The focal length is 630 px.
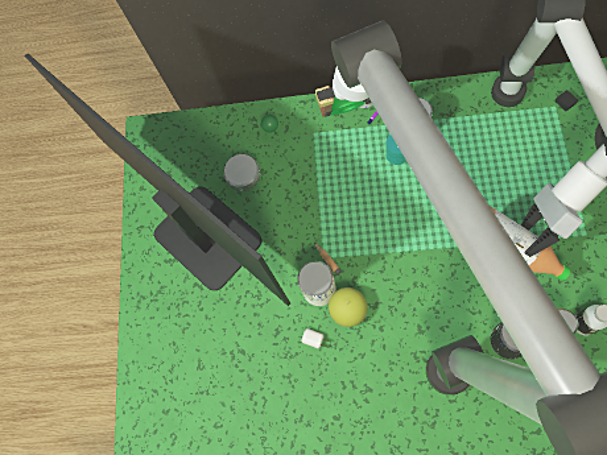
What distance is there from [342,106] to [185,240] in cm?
53.2

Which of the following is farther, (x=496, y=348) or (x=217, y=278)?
(x=217, y=278)

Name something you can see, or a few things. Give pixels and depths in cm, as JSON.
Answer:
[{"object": "bottle", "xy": [594, 319], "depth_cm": 121.5}, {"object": "can", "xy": [242, 172], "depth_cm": 145.9}, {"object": "monitor", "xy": [166, 234], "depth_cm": 145.8}]

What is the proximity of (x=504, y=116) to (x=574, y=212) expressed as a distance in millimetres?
382

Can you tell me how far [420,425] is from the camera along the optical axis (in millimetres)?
1287

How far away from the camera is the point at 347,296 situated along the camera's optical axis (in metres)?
1.31

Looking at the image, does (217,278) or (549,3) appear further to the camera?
(217,278)

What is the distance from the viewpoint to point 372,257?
1401mm

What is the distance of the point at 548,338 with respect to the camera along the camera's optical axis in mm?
610

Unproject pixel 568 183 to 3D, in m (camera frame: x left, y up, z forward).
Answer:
(-0.484, 0.081, 1.173)

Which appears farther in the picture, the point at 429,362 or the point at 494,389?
the point at 429,362

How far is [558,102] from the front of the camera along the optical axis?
1459 millimetres

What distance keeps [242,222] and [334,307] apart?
0.30 m

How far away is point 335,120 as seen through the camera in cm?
151.4

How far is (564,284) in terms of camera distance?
4.406ft

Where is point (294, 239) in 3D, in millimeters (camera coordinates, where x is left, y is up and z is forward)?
(20, -27, 1432)

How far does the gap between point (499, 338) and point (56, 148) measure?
173.4 cm

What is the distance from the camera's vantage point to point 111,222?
216.2 cm
